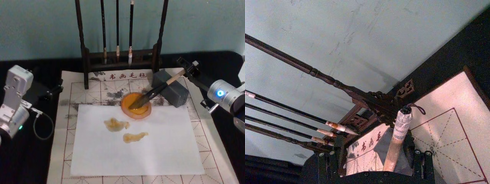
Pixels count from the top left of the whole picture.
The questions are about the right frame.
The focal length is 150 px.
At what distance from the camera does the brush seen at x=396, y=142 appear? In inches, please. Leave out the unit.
6.6
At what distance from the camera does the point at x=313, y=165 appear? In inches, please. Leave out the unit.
28.7
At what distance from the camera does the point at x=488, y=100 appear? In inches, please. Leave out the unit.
7.7
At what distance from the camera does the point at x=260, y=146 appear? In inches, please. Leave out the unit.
30.0
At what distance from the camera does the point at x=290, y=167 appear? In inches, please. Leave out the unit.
36.5
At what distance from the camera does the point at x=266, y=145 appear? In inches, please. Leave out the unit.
29.5
